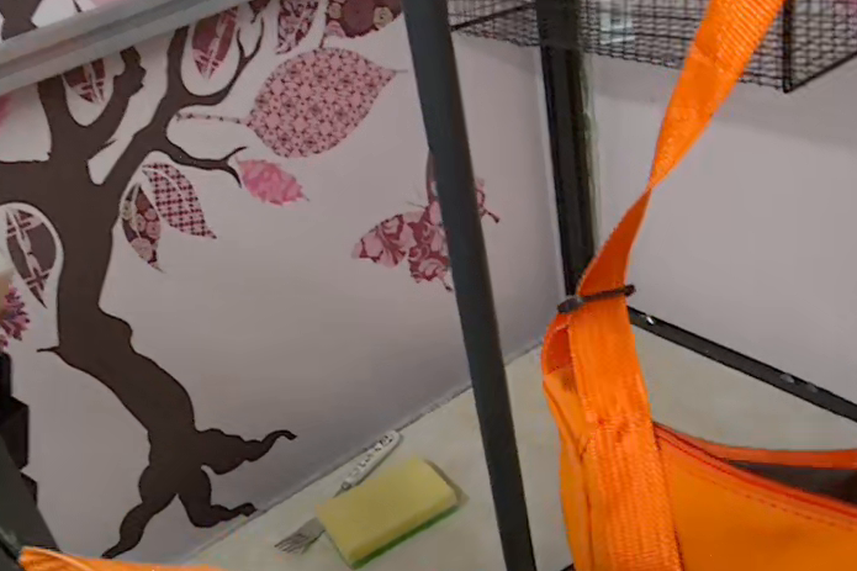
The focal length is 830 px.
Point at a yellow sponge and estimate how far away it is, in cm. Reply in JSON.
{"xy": [369, 518], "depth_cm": 76.9}
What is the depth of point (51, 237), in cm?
70.4
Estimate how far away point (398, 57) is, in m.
0.81
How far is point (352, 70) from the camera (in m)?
0.79
